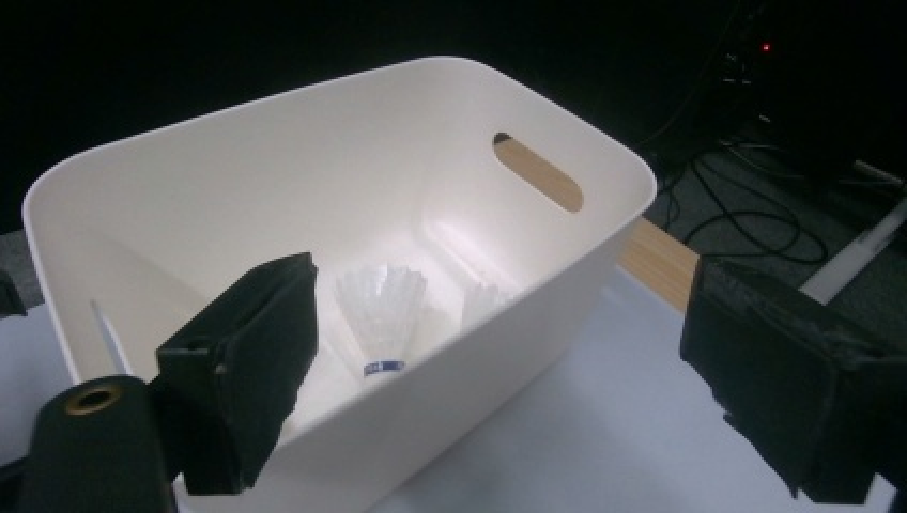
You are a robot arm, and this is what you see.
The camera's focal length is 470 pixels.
1. Is the white plastic shuttlecock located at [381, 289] wider than 2 cm in width?
Yes
2. For reaching the white plastic shuttlecock, does the white plastic bin located at [347, 169] go up or down in the picture?
Down
